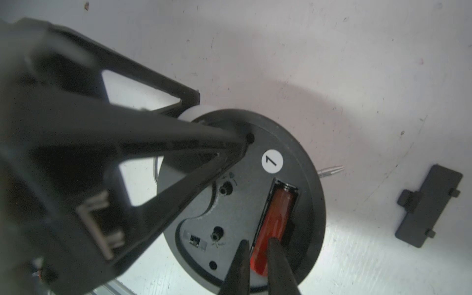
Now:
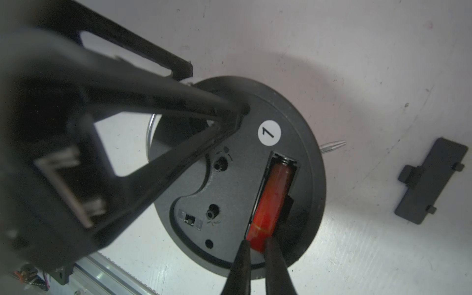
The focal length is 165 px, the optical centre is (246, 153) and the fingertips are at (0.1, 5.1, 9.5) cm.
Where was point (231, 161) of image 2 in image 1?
[236, 185]
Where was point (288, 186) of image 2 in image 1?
[290, 211]
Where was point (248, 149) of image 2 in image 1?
[252, 175]
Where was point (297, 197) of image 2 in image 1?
[298, 222]
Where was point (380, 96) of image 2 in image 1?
[378, 124]
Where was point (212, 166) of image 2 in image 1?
[218, 190]
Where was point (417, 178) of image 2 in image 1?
[415, 202]
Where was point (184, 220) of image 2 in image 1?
[189, 241]
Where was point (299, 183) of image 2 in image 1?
[300, 209]
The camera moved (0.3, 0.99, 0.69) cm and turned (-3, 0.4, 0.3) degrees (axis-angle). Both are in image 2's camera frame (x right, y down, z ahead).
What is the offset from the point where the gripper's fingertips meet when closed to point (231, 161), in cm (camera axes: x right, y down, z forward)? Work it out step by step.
In image 1: (236, 185)
Lens distortion: small, but non-square pixels can throw off triangulation
Estimated depth ~ 10.2 cm
Right of the camera = (x - centre x) * depth / focal length = (231 - 246) * 10.2 / 165 = -0.9 cm
Down from the camera = (y - centre y) * depth / focal length = (161 - 153) * 10.2 / 165 = 0.5 cm
Offset = (right, down, depth) - fingertips = (-0.9, 0.5, 10.2) - (0.1, 5.1, 9.5) = (-1.0, -4.6, 0.7) cm
Would the fingertips close on that exact spot? no
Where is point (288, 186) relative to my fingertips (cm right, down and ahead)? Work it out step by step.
In image 1: (290, 211)
Lens distortion: small, but non-square pixels can throw off triangulation
Estimated depth ~ 9.5 cm
Right of the camera ~ 2.4 cm
Down from the camera ~ 1.7 cm
Offset = (right, down, depth) - fingertips = (2.4, 1.7, 9.5) - (0.1, 5.1, 9.5) = (2.3, -3.4, 0.0) cm
Would the fingertips close on that exact spot? no
